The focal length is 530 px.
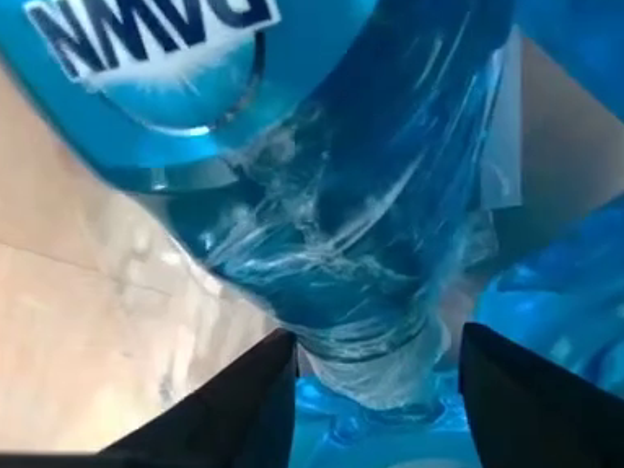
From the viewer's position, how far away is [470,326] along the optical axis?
0.334 ft

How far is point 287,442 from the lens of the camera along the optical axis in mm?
91

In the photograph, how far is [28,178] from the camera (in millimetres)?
99

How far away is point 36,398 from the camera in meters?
0.140

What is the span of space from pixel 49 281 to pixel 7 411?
2.28 inches

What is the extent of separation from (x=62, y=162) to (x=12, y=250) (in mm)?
27

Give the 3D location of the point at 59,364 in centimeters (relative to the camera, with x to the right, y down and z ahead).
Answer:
(-6.2, 3.2, 13.0)

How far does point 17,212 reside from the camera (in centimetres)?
10.4

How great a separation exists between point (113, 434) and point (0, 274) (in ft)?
0.192

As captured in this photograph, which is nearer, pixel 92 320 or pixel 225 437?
pixel 225 437

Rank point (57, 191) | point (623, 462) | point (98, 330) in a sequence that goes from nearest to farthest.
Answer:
point (623, 462), point (57, 191), point (98, 330)

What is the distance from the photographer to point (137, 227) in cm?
10.1

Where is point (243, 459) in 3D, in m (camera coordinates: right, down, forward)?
(-0.008, 0.027, 0.063)

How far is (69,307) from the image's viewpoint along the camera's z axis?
0.118 meters

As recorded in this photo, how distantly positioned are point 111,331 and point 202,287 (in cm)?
2.9

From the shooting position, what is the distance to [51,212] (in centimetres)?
10.2

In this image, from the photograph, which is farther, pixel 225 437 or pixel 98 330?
pixel 98 330

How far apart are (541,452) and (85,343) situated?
10.1 centimetres

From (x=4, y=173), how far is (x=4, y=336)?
4.8cm

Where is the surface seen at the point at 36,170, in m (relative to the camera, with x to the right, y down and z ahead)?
(-0.050, -0.012, 0.098)

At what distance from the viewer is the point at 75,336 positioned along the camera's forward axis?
0.406 ft

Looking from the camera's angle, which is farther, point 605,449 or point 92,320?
point 92,320

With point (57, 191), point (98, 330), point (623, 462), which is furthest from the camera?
point (98, 330)
